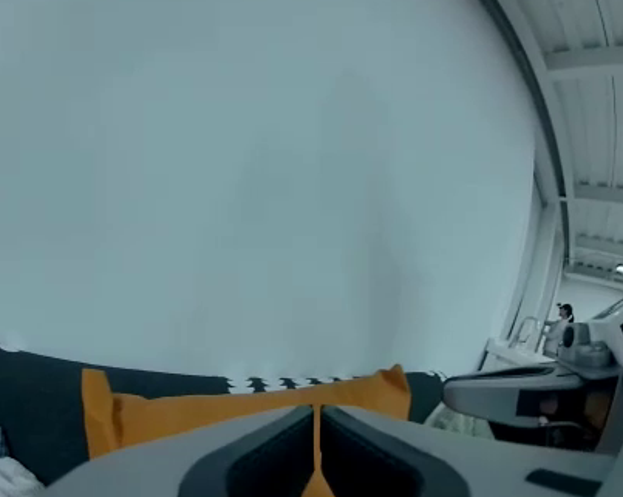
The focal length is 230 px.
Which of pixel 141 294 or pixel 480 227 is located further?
pixel 480 227

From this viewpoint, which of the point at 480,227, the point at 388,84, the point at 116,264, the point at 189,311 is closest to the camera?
the point at 116,264

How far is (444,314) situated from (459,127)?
2.121 ft

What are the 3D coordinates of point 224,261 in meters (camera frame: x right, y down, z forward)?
(-0.140, 0.019, 0.366)

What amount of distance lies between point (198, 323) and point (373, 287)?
38.3 cm

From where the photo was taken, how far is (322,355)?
0.465 metres

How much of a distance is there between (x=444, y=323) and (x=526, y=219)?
1.085 m

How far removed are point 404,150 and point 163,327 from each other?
25.13 inches

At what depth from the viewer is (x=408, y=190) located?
573 mm

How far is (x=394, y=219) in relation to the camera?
0.554m

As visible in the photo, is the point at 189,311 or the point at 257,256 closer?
the point at 189,311

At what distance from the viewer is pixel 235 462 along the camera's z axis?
0.050 metres

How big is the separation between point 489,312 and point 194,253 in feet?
4.132

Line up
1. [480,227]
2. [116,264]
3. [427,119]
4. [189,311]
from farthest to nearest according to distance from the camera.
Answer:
[480,227] > [427,119] > [189,311] > [116,264]

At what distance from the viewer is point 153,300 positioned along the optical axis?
0.310 metres

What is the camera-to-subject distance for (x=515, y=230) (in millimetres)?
1055

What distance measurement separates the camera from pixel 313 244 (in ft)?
1.463

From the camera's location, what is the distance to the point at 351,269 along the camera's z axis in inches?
19.52

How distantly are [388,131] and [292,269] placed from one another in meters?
0.398

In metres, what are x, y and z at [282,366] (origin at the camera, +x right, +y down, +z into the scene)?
(-0.060, 0.232, 0.418)

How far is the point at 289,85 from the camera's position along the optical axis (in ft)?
1.325

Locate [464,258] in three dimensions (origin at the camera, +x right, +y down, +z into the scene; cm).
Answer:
(54.8, 1.9, 75.3)

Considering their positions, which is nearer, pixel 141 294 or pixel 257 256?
pixel 141 294
